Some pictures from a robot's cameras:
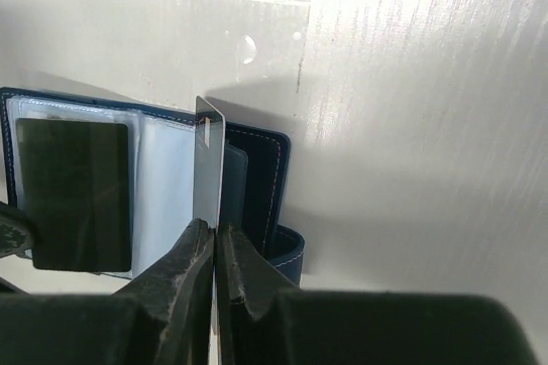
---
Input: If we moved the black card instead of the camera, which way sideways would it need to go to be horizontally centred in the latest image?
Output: right
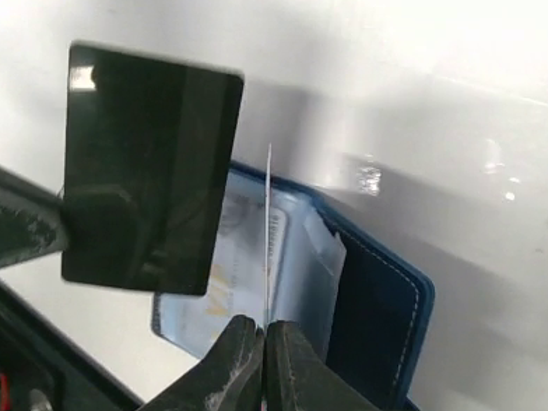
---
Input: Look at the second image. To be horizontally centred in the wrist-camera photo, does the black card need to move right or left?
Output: right
